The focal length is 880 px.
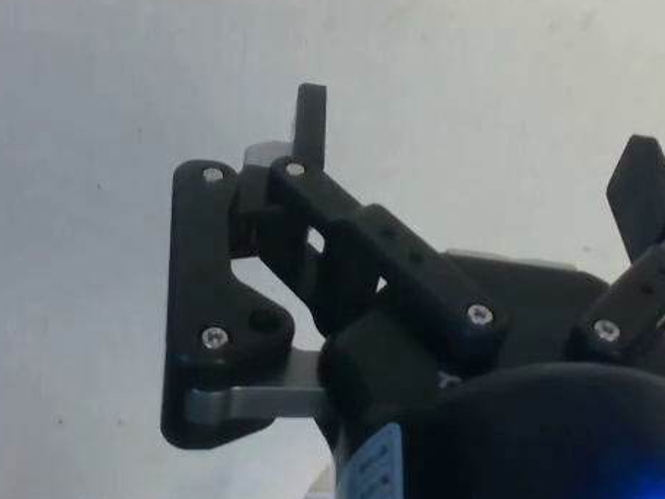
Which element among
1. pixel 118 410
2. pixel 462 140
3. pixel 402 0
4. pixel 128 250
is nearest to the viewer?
pixel 402 0

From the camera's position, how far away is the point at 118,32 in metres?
0.455

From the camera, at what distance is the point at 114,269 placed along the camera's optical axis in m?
0.562

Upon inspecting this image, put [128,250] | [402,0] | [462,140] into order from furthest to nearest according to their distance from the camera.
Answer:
[128,250], [462,140], [402,0]

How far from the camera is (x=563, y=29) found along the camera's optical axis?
1.481 feet

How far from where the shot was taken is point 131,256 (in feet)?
1.821

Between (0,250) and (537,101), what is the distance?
1.092 feet

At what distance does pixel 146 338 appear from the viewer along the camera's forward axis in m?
0.604

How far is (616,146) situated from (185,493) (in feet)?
1.449

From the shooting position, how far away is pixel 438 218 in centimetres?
53.4

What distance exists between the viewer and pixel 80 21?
451 mm

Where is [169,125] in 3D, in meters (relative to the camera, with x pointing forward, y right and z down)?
(0.491, -0.090, -0.068)

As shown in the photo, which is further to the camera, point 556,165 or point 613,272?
point 613,272

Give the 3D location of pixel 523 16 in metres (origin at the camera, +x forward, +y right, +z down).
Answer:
(0.447, 0.096, -0.118)

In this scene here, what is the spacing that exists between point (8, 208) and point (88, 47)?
125mm

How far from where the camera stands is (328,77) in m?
0.470

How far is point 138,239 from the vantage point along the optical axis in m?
0.545

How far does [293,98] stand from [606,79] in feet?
0.549

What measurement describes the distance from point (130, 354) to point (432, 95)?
0.929ft

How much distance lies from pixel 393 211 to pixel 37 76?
0.211 meters

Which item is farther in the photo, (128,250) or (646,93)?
(128,250)

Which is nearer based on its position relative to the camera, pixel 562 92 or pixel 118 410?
pixel 562 92

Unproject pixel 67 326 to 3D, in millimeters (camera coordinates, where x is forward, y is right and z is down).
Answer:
(596, -176, 51)
